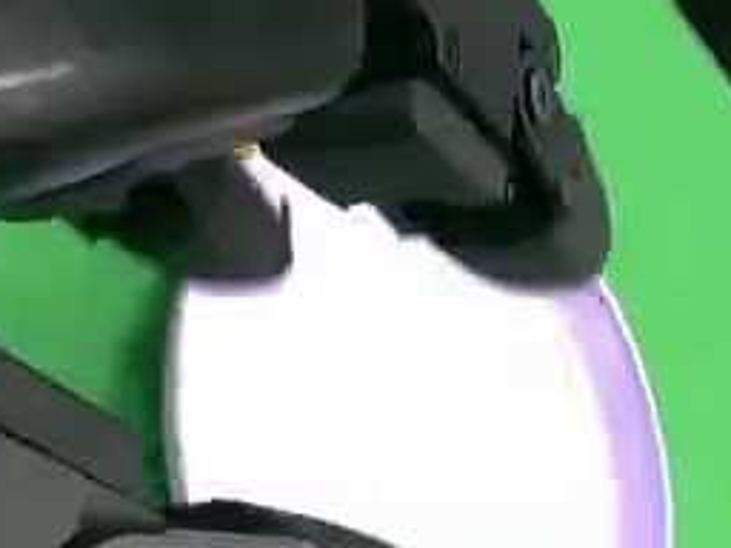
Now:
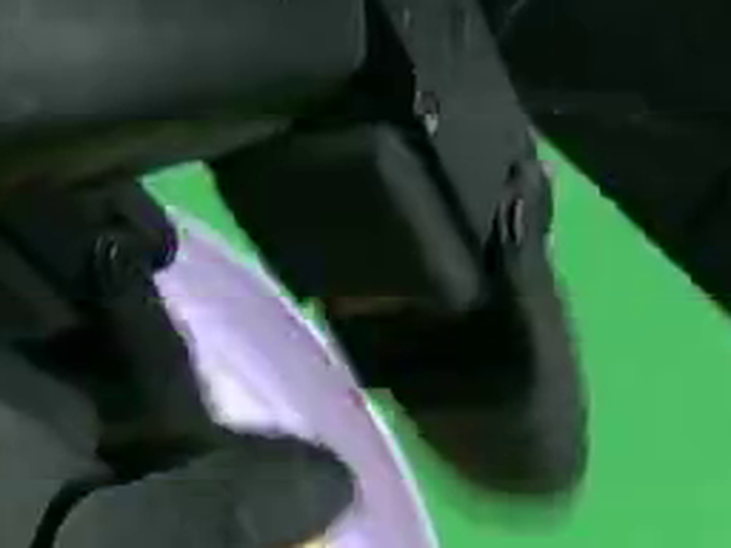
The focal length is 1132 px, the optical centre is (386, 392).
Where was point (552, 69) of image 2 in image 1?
out of view
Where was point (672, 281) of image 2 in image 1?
out of view
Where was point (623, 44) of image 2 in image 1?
out of view
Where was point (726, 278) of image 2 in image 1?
out of view
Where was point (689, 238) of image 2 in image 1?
out of view
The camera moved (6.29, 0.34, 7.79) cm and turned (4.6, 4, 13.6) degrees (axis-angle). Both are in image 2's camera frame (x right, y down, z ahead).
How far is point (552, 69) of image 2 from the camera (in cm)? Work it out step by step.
Match in image 1: out of view, so can't triangulate
Depth by eye ~ 81.8 cm
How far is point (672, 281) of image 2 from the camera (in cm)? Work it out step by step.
Match in image 1: out of view, so can't triangulate
Depth by eye ~ 54.8 cm
